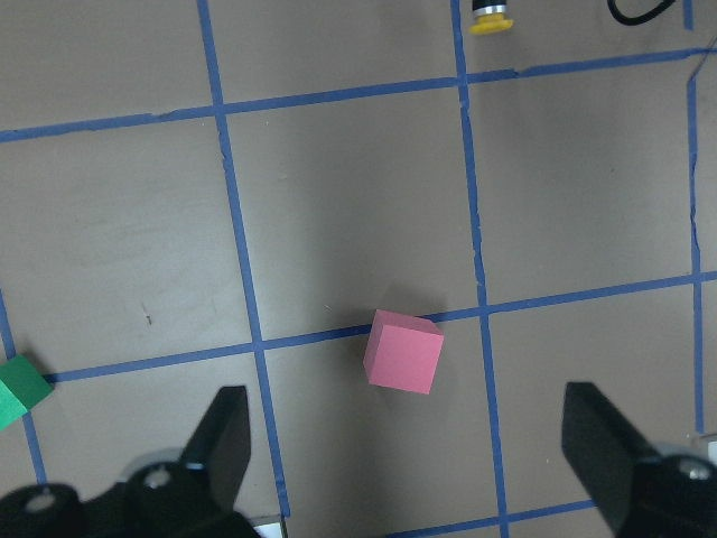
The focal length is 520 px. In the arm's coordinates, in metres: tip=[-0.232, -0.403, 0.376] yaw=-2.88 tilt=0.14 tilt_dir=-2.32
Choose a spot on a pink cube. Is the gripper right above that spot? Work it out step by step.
Pink cube: at (404, 342)
Spot straight below the gripper: (343, 257)
Gap right in the image ≈ 0.053 m
Gap up in the image ≈ -0.073 m
Image right, in the arm's axes = (cos(yaw), sin(yaw)) = (cos(-2.88), sin(-2.88)) = (-0.966, -0.259)
Image up, in the arm's axes = (-sin(yaw), cos(yaw)) = (0.259, -0.966)
Move = gap right × image right + gap up × image up = 0.053 × (-0.966, -0.259) + (-0.073) × (0.259, -0.966) = (-0.070, 0.057) m
New position = tip + move = (-0.232, -0.403) + (-0.070, 0.057) = (-0.302, -0.346) m
Distance to move = √((-0.070)² + 0.057²) = 0.090 m
Lined up (within 0.02 m)? 0.090 ≥ 0.02, so no
